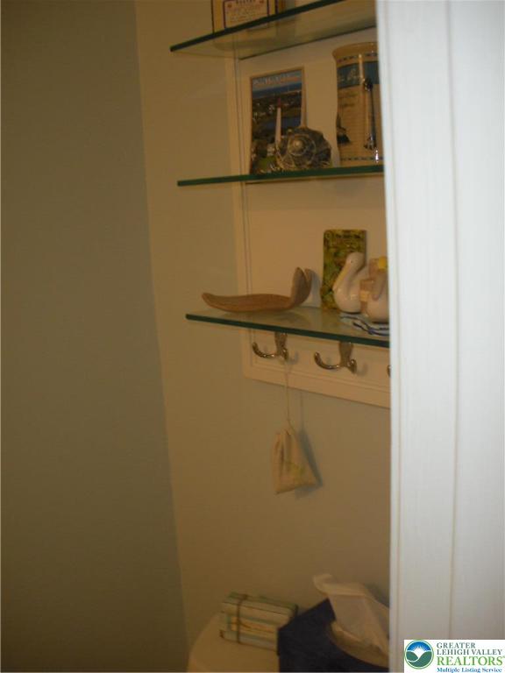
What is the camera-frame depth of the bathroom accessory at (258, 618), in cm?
125.3
